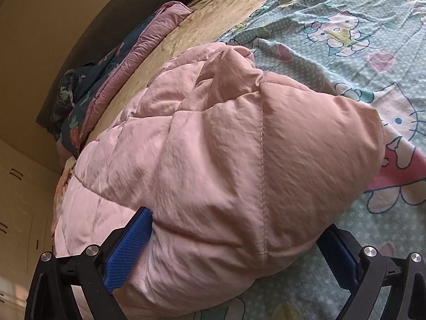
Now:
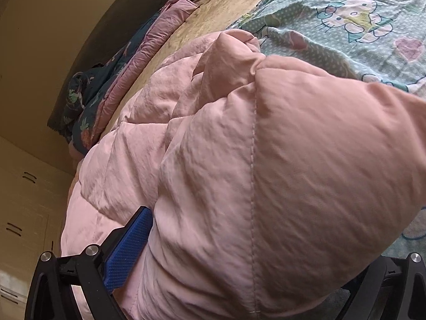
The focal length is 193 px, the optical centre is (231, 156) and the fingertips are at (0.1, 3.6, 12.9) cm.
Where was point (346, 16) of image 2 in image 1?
[329, 32]
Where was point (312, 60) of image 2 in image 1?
[295, 70]
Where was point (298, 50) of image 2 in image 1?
[284, 61]
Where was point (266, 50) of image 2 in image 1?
[256, 60]
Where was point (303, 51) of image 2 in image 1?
[288, 62]
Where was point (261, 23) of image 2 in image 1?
[253, 34]
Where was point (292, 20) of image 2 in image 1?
[281, 33]
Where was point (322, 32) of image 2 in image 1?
[306, 46]
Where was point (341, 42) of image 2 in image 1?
[322, 55]
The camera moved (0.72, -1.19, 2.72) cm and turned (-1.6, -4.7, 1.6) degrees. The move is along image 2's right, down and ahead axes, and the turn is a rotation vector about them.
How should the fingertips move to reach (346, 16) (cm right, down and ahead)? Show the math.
In image 1: (329, 32)
Lens distortion: too large to triangulate
Estimated depth ≈ 14.5 cm
Right of the camera ≈ 13.0 cm
Down from the camera ≈ -15.9 cm
Offset = (right, down, depth) - fingertips = (13.0, -15.9, 14.5) - (0.1, 3.6, 12.9) = (12.9, -19.5, 1.6) cm
Is that point where the fingertips would close? no
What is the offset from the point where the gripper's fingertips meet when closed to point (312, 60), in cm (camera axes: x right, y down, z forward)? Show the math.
In image 1: (295, 70)
Lens distortion: too large to triangulate
Estimated depth ≈ 15.5 cm
Right of the camera ≈ 7.7 cm
Down from the camera ≈ -9.1 cm
Offset = (right, down, depth) - fingertips = (7.7, -9.1, 15.5) - (0.1, 3.6, 12.9) = (7.6, -12.7, 2.6) cm
Is that point where the fingertips would close? no
